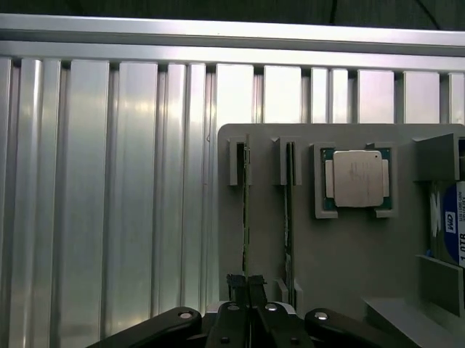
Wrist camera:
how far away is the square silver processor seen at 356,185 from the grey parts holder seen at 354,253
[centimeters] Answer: Looks like 5.6 centimeters.
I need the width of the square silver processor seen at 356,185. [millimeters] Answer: I'd put it at 48 millimeters.
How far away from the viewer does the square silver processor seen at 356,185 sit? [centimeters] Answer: Close to 21.5 centimeters.
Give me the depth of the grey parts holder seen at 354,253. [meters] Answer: The grey parts holder seen at 354,253 sits about 0.226 meters away.
